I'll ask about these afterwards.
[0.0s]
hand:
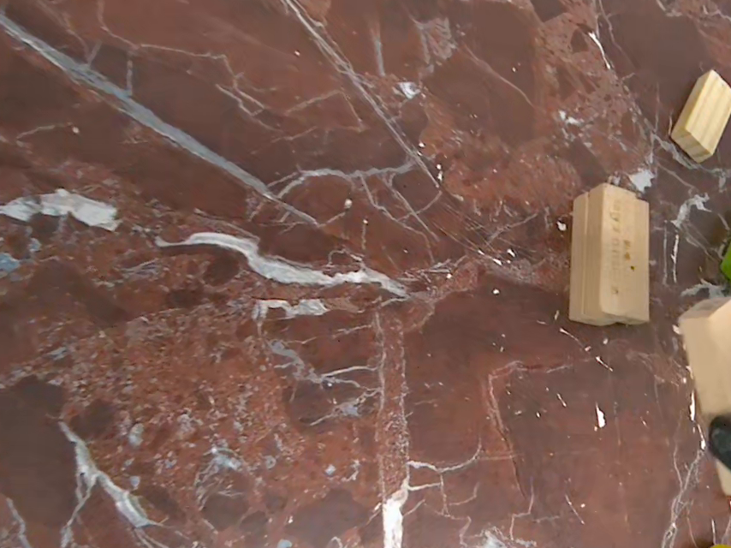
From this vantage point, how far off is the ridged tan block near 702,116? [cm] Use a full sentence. The range from the camera to the ridged tan block near 702,116 is 41.5 cm.
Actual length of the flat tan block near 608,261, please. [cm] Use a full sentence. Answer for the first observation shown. The true length of the flat tan block near 608,261, not its pixel size, is 8.1 cm.
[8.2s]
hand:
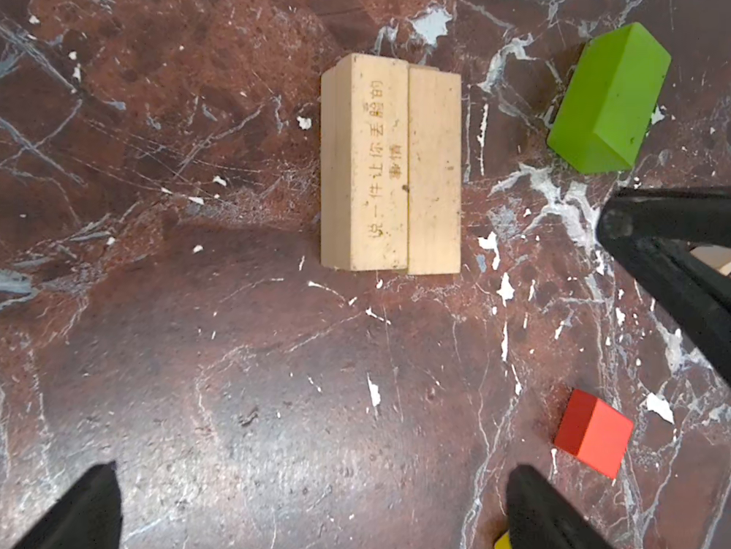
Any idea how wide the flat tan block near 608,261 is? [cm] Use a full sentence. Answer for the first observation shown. A grasp on the flat tan block near 608,261 requires a jaw opening of about 4.7 cm.
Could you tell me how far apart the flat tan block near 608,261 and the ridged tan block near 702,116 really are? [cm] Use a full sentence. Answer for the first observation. Measured in 3D, the distance from the flat tan block near 608,261 to the ridged tan block near 702,116 is 15.5 cm.
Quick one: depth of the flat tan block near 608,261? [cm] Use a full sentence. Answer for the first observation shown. Looking through the camera, the flat tan block near 608,261 is about 34.1 cm away.
